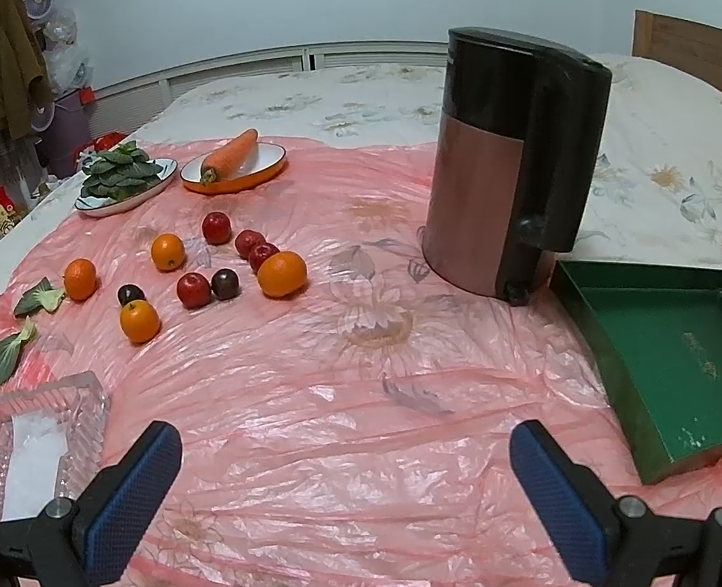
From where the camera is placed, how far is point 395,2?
5.088 ft

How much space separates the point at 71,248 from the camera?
42.1cm

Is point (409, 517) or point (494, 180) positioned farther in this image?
point (494, 180)

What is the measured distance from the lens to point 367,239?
1.359 ft

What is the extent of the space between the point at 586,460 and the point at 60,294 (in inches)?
20.33

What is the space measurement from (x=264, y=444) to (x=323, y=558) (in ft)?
0.26

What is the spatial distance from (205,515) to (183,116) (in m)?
1.07

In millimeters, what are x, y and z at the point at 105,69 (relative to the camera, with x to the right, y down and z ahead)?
(-1431, -1301, 1604)

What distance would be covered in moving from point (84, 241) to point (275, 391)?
392 millimetres

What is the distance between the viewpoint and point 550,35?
5.221ft

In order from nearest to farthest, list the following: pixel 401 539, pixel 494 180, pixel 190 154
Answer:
pixel 401 539 < pixel 494 180 < pixel 190 154

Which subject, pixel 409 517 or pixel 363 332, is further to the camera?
pixel 363 332

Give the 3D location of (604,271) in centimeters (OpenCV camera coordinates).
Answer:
(24.7, -2.5, 34.2)

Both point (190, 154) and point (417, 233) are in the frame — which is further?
point (190, 154)

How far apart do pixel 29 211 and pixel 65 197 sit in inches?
38.83

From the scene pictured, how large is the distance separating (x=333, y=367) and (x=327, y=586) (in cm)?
15.2

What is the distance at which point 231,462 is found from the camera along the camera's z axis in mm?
210

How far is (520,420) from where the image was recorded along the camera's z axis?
0.23m

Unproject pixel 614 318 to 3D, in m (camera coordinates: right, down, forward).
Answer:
(0.242, 0.022, 0.316)

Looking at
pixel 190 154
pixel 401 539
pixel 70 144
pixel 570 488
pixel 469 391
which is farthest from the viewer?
pixel 70 144

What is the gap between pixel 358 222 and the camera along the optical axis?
1.447 feet

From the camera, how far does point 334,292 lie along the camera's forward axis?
1.128 feet

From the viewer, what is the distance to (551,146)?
0.26m
